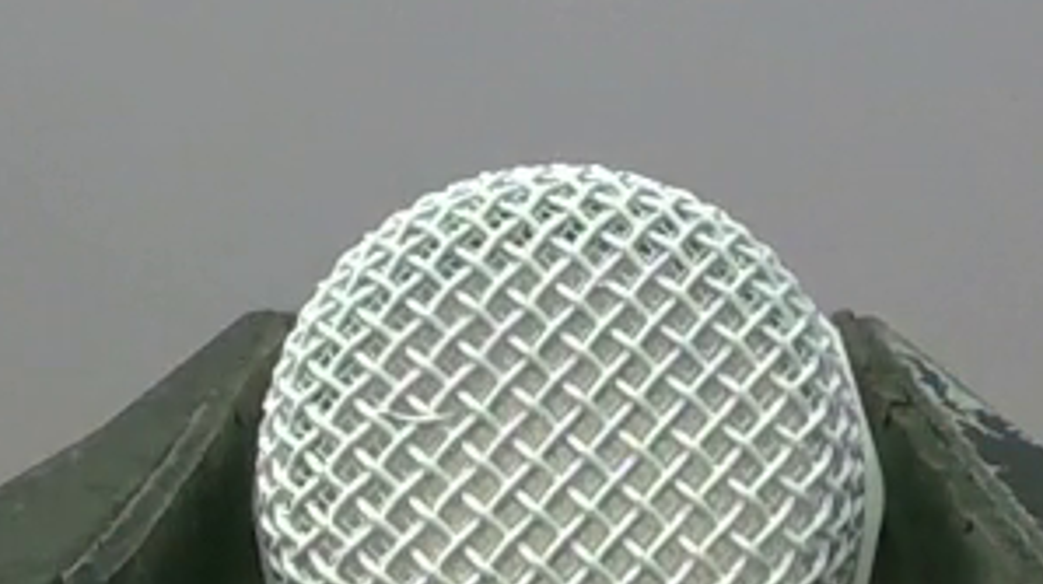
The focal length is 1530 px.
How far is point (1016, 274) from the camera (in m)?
0.594
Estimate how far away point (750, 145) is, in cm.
55.4
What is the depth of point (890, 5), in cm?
53.8
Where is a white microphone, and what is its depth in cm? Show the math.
Position in the image: (568, 484)
Opposite edges: (262, 429), (870, 564)
Size in pixels = √((870 - 262)² + (564 - 429)²) = 623 px
True size ≈ 4.4 cm
Distance = focal length · true size / size in pixels = 1530 · 4.4 / 623 = 10.8 cm
